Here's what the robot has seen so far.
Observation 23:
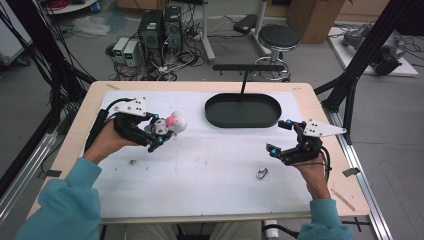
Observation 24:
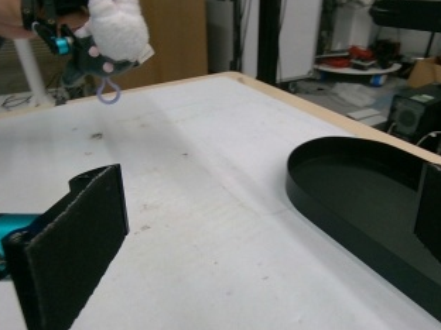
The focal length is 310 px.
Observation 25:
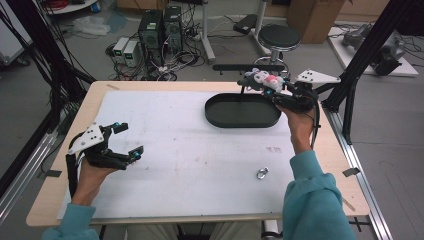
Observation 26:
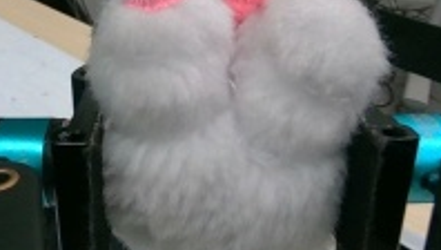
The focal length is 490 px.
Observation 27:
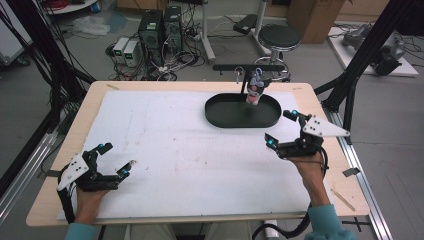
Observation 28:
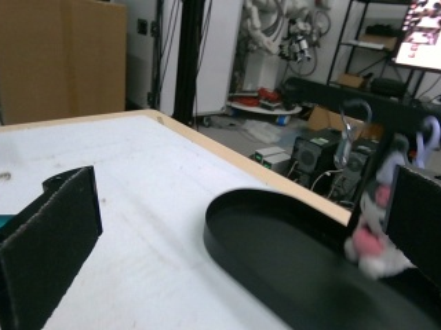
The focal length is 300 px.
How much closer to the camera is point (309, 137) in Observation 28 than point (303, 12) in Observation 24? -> 64.1 cm
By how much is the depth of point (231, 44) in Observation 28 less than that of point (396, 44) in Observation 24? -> 46.0 cm
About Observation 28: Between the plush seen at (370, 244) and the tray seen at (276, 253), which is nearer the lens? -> the plush
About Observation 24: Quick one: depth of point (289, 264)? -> 26.3 cm
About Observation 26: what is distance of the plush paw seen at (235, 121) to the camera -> 8.3 cm
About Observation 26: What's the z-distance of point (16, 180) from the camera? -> 6.8 cm
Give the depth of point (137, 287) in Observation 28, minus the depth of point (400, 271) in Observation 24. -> 5.8 cm
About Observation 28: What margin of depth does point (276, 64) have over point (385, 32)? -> 44.7 cm
